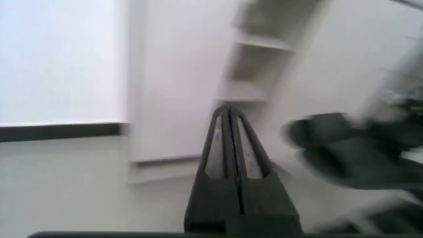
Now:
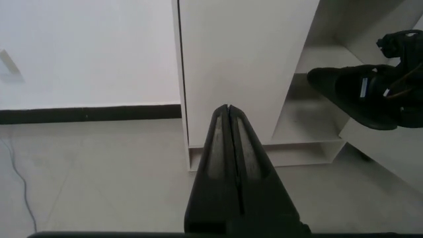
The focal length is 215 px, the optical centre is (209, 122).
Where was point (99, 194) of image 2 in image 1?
[46, 215]
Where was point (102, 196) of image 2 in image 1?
[50, 216]
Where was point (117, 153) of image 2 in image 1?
[60, 173]
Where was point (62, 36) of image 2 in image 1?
out of view
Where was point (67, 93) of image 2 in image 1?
out of view
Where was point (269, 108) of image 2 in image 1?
[198, 124]
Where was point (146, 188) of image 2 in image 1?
[96, 201]
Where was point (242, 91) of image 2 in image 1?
[179, 114]
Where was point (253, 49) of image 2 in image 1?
[186, 87]
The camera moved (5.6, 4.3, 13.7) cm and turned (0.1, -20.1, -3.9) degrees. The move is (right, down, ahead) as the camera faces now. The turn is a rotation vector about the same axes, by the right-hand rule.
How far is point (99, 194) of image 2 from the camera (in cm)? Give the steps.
Same point in image 1: (46, 215)
Lens distortion: small
Without the rotation = (46, 215) rotated by (-0.1, 20.1, 3.9) degrees = (138, 193)
Shift in x = 138 - 99 = 39 px
Pixels from centre = 138 - 209 = -71 px
Depth = (focal length × move right - pixels from centre × move ahead) / shift = (215 × 5.6 - (-71) × 13.7) / 39 = (1204 - (-972.7)) / 39 = 2176.7 / 39 = 55.8 cm
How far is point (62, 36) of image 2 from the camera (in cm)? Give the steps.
Same point in image 1: out of view, so can't triangulate
Depth ≈ 53.3 cm
